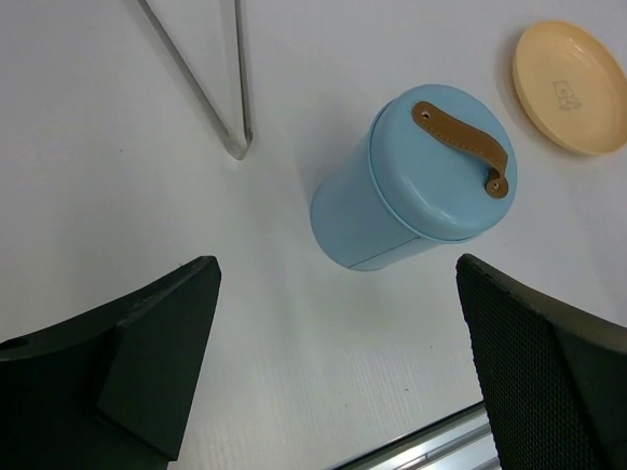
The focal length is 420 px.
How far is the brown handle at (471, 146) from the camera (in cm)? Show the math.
Real span ≈ 7.5 cm
Edge pixels: (426, 101), (508, 182)
Span in pixels = √((508 − 426)² + (182 − 101)²) = 115 px
Distance from the camera = focal length × real span ÷ span in pixels = 420 × 7.5 ÷ 115 = 27.4 cm
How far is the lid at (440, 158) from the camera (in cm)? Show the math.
Real span ≈ 10.1 cm
Edge pixels: (399, 96), (487, 228)
Span in pixels = √((487 − 399)² + (228 − 96)²) = 159 px
Distance from the camera = focal length × real span ÷ span in pixels = 420 × 10.1 ÷ 159 = 26.7 cm
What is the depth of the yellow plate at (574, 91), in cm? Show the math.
Real span ≈ 19.6 cm
Edge pixels: (531, 27), (613, 150)
Span in pixels = √((613 − 531)² + (150 − 27)²) = 148 px
Distance from the camera = focal length × real span ÷ span in pixels = 420 × 19.6 ÷ 148 = 55.6 cm
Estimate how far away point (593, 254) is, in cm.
50.6
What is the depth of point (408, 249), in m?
0.307
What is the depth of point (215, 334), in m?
0.346
